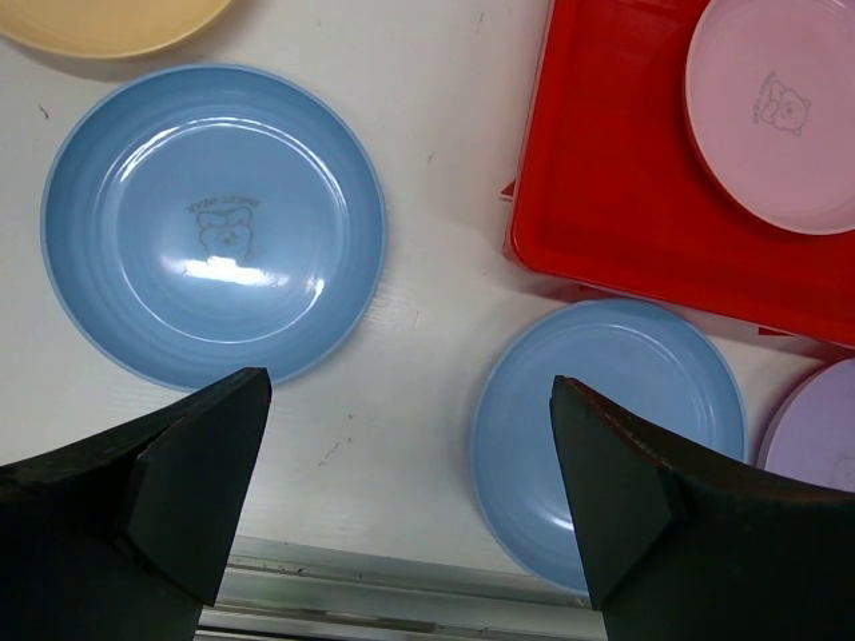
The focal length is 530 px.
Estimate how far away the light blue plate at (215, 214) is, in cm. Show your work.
Real span ~ 19.8 cm
Edges: (43, 240), (384, 210)
Span in the image = sqrt((384 - 43)**2 + (240 - 210)**2) = 342 px
Depth = focal length * real span / span in the image = 530 * 19.8 / 342 = 30.7 cm
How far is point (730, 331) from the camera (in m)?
0.387
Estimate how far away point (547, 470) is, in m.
0.363
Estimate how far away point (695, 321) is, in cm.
38.3
